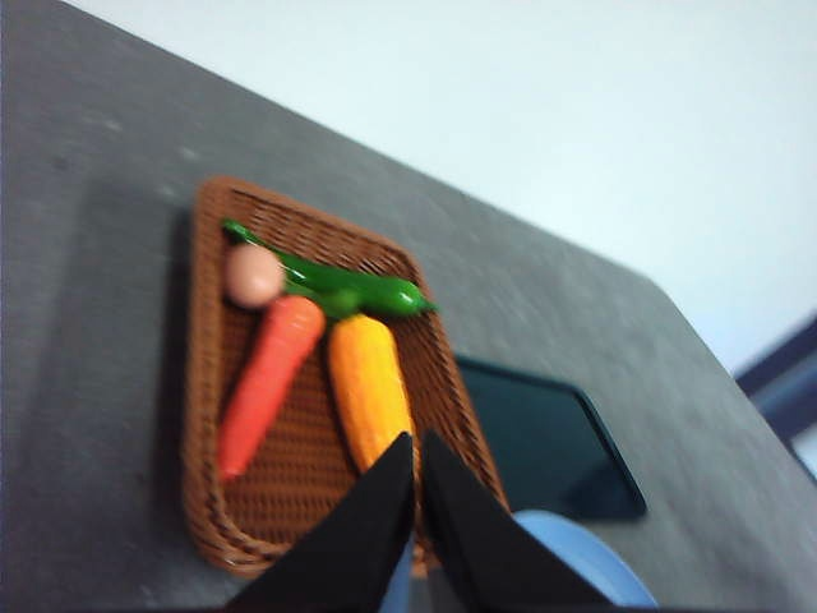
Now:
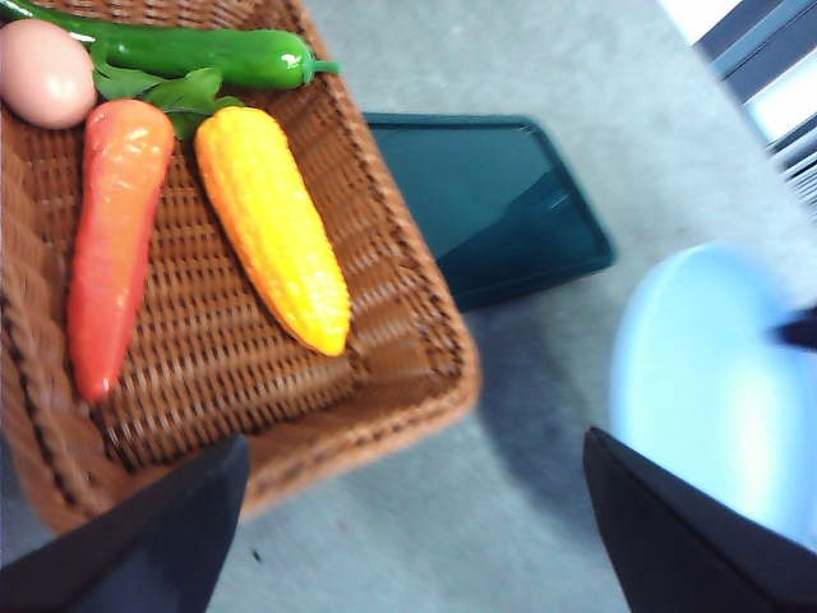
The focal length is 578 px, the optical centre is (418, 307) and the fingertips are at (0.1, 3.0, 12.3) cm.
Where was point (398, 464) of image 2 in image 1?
out of view
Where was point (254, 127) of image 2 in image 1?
[375, 330]
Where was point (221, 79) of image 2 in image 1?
[358, 300]
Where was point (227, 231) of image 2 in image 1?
[339, 395]
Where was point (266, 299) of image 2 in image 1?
[355, 447]
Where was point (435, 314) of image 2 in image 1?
[484, 487]
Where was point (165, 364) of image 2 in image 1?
[271, 479]
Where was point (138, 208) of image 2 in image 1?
[288, 362]
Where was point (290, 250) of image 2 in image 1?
[382, 413]
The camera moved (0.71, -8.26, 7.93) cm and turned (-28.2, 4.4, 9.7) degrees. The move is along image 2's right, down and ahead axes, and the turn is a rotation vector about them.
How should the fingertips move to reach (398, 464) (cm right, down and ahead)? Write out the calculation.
Same point in image 1: out of view, so can't triangulate
Depth by eye ≈ 32.3 cm
Right of the camera = (x - centre x) · depth / focal length = (398 - 418) · 32.3 / 578 = -1.1 cm
Down from the camera = (y - centre y) · depth / focal length = (464 - 307) · 32.3 / 578 = 8.8 cm
Offset = (right, down, depth) - fingertips = (-1.1, 8.8, 32.3) - (0.1, 3.0, 12.3) = (-1.2, 5.8, 20.0) cm
Is that point where the fingertips would close? no
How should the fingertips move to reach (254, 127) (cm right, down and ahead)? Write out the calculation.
Same point in image 1: (375, 330)
Lens distortion: small
Without the rotation = (375, 330) rotated by (28.2, -4.4, -9.7) degrees = (301, 39)
Parallax in y = 39 - 127 = -88 px
Pixels from centre = 39 - 307 = -268 px
Depth = (focal length · move down - pixels from centre · move ahead) / parallax = (578 · (-8.26) - (-268) · 7.93) / (-88) = (-4774.28 - (-2125.24)) / (-88) = -2649.04 / (-88) = 30.1 cm
Right of the camera = (x - centre x) · depth / focal length = (254 - 418) · 30.1 / 578 = -8.5 cm
Down from the camera = (y - centre y) · depth / focal length = (127 - 307) · 30.1 / 578 = -9.4 cm
Offset = (right, down, depth) - fingertips = (-8.5, -9.4, 30.1) - (0.1, 3.0, 12.3) = (-8.6, -12.4, 17.8) cm
Is that point where the fingertips would close? no
